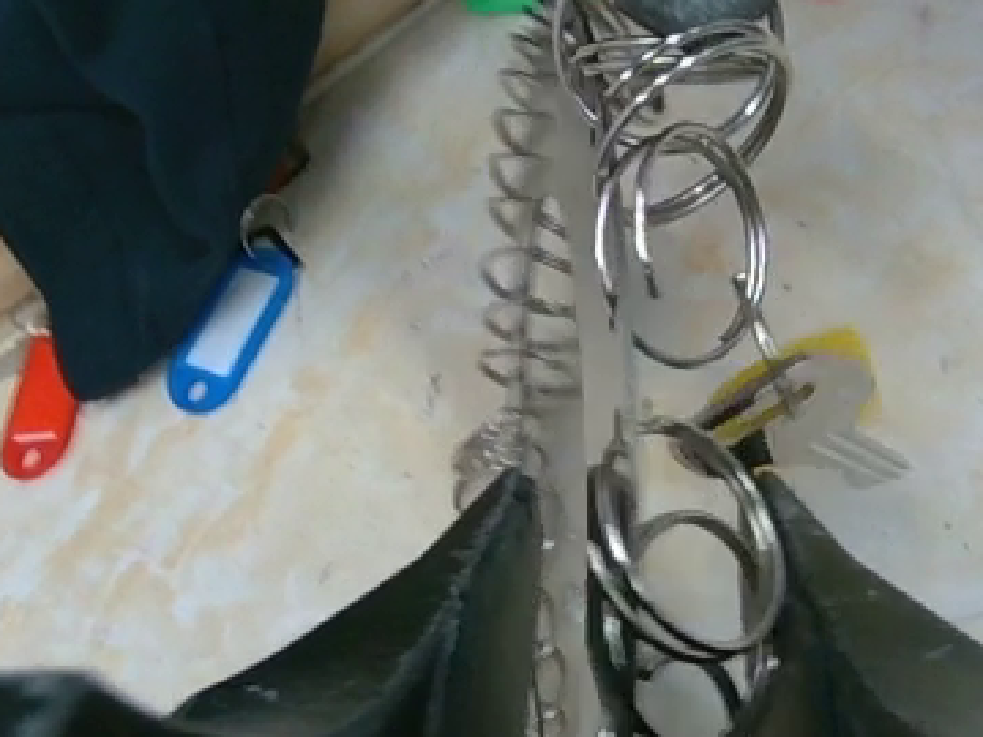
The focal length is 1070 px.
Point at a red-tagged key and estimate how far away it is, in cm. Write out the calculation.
Pixel: (39, 416)
Opposite edges: (26, 479), (56, 357)
Span in the image = √((56 − 26)² + (479 − 357)²) = 126 px
True span ≈ 3.4 cm
Distance = focal length × true span ÷ span in the image = 1070 × 3.4 ÷ 126 = 28.9 cm
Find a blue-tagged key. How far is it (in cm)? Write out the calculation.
Pixel: (211, 367)
Opposite edges: (183, 407), (288, 248)
Span in the image = √((288 − 183)² + (407 − 248)²) = 191 px
True span ≈ 5.0 cm
Distance = focal length × true span ÷ span in the image = 1070 × 5.0 ÷ 191 = 28.0 cm
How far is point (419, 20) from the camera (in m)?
0.317
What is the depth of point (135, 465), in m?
0.271
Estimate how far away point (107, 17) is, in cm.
24.0
